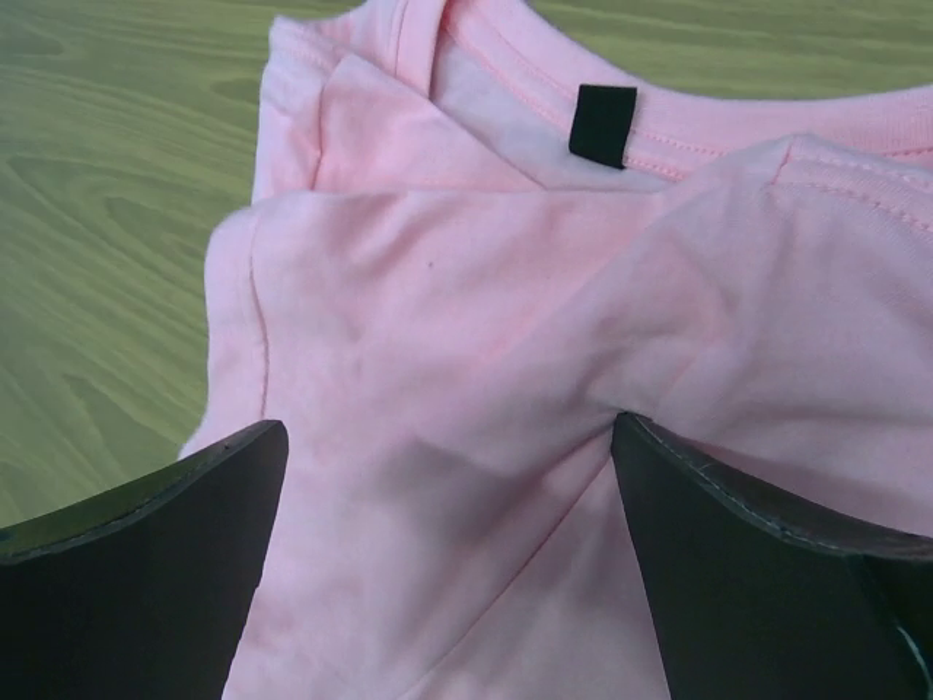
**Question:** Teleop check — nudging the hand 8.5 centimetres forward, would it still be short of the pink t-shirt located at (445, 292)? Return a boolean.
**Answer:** False

